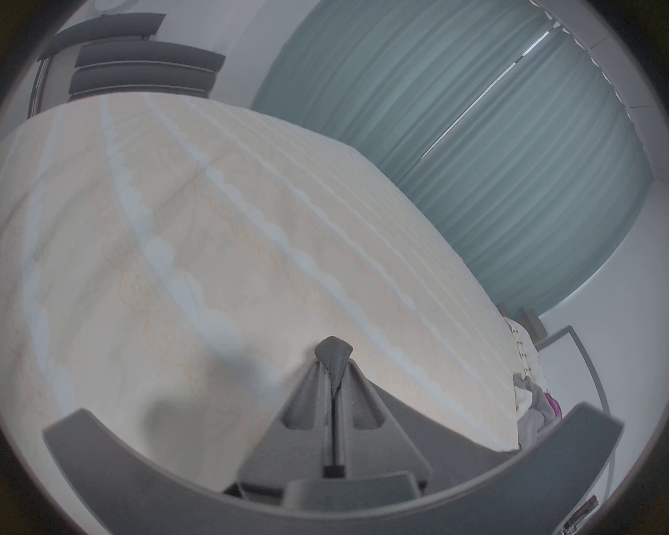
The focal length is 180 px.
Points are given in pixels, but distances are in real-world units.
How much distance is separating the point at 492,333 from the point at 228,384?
2.310 ft

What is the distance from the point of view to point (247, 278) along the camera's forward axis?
0.333ft

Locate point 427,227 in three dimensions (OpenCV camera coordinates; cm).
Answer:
(38.7, -16.2, 69.2)

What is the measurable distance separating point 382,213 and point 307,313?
315 mm

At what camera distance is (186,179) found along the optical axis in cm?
11.2

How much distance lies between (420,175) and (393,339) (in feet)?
4.30

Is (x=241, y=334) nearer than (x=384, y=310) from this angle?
Yes

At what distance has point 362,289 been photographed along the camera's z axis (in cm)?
16.4

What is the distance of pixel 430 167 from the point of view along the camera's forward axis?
1.05 meters

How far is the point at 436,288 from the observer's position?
0.30 metres

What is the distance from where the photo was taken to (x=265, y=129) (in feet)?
0.97

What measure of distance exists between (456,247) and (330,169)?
128.2cm

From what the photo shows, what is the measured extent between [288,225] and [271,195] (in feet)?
0.14

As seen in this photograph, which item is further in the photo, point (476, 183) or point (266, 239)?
point (476, 183)

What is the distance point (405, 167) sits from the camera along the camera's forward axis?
3.704 ft

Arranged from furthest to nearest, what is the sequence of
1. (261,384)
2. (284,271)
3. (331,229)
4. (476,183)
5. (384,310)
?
(476,183) > (331,229) > (384,310) > (284,271) > (261,384)

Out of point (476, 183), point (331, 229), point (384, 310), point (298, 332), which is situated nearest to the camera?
point (298, 332)

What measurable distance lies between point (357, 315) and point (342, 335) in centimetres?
2.6

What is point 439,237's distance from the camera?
75.8 centimetres

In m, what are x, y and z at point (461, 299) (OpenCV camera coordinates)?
(0.311, 0.078, 0.383)

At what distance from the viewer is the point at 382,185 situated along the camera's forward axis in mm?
646

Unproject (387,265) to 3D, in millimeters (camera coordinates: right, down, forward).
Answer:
(69, -2, 227)

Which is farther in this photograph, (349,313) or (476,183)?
(476,183)
